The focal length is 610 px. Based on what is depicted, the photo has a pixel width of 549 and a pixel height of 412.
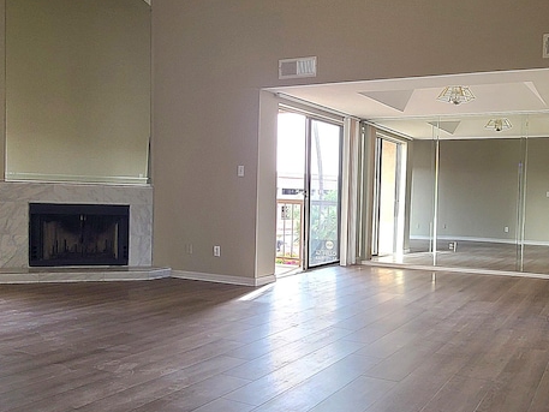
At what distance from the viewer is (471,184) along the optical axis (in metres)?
9.45

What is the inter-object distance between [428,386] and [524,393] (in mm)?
508

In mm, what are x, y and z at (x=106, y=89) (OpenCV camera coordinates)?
(-2036, -1410, 7346)

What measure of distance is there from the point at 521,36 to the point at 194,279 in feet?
13.9

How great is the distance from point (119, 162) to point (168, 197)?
0.74 meters

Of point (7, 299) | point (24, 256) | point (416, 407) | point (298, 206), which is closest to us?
point (416, 407)

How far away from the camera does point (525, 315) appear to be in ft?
18.6

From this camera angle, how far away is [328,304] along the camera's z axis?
587cm

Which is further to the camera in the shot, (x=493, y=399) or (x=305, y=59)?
(x=305, y=59)

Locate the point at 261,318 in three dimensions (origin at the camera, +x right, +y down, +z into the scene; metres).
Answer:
(-0.11, 0.94, 5.10)

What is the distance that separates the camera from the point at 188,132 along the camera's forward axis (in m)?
7.22

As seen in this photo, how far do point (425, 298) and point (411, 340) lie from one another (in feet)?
6.54

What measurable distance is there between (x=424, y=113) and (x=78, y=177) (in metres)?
4.91

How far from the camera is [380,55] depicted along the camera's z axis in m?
6.14

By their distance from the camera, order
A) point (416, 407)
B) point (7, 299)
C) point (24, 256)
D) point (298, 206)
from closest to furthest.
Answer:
1. point (416, 407)
2. point (7, 299)
3. point (24, 256)
4. point (298, 206)

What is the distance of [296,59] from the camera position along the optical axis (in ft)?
21.5

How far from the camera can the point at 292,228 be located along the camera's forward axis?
8617 mm

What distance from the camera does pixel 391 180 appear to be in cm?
985

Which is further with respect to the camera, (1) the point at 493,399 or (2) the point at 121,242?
(2) the point at 121,242

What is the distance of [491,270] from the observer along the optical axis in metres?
8.66

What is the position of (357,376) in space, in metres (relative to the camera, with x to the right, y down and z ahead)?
(0.48, 1.00, 3.59)

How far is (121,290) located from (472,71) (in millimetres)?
4053
